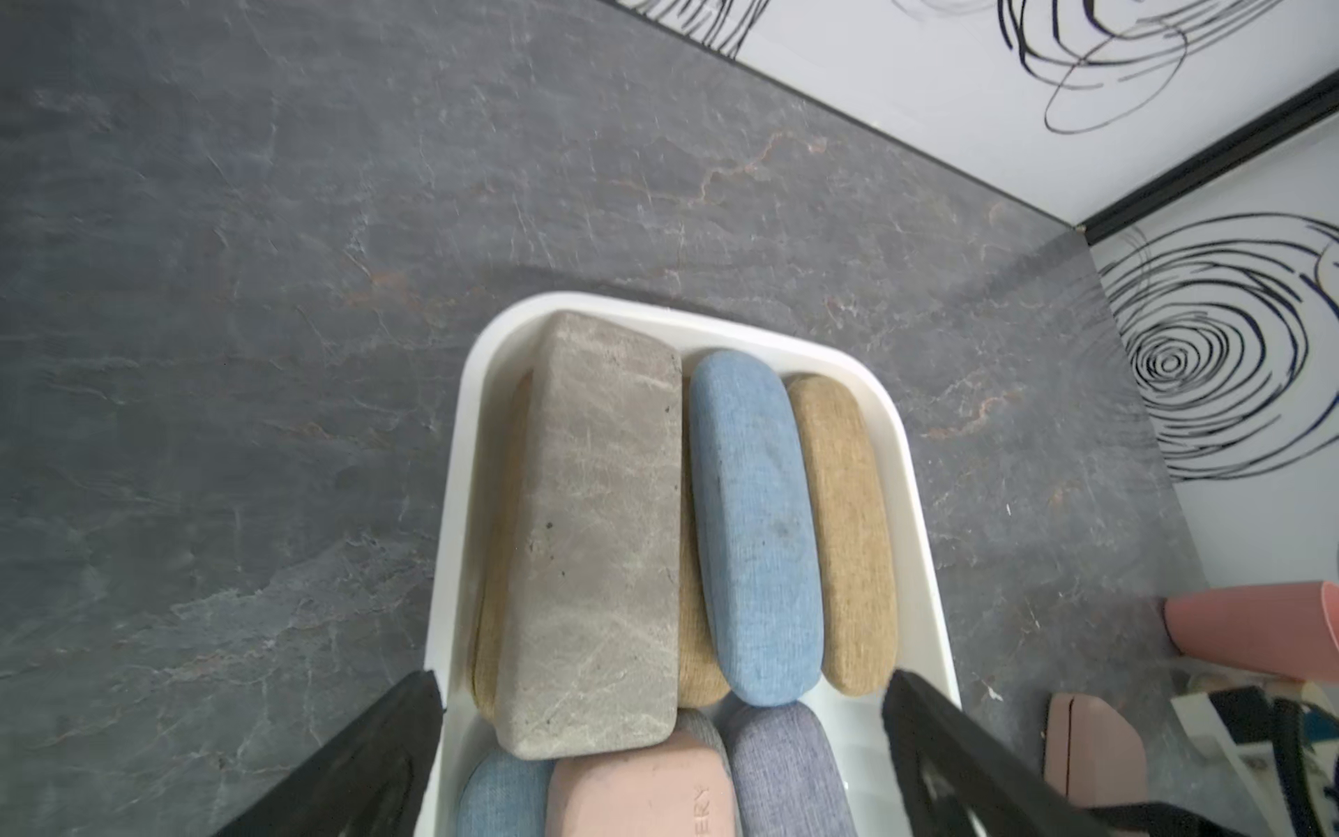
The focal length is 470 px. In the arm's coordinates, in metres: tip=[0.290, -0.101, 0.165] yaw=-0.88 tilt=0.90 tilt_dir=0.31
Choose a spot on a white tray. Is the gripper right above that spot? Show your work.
White tray: at (499, 358)
Where the gripper would land: (566, 652)
Offset right in the picture ≈ -0.033 m
Offset up in the picture ≈ 0.108 m
Picture right, in the arm's axes = (cos(yaw), sin(yaw)) = (cos(-0.88), sin(-0.88)) = (0.637, -0.771)
Picture up, in the arm's axes = (-sin(yaw), cos(yaw)) = (0.771, 0.637)
Move = offset right * picture right + offset up * picture up = -0.033 * (0.637, -0.771) + 0.108 * (0.771, 0.637) = (0.062, 0.094) m
New position = tip + move = (0.290, -0.101) + (0.062, 0.094) = (0.352, -0.007) m
Distance to move = sqrt(0.062^2 + 0.094^2) = 0.113 m
Lined up (within 0.02 m)? 0.113 >= 0.02, so no
